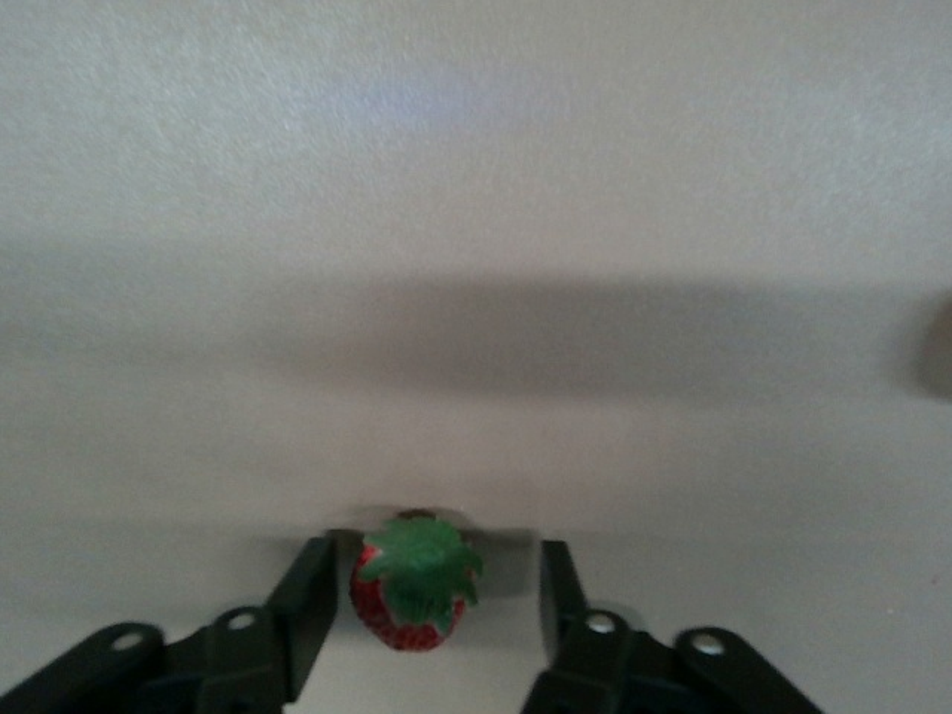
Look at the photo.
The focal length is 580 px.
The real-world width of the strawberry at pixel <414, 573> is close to 1.2 in.
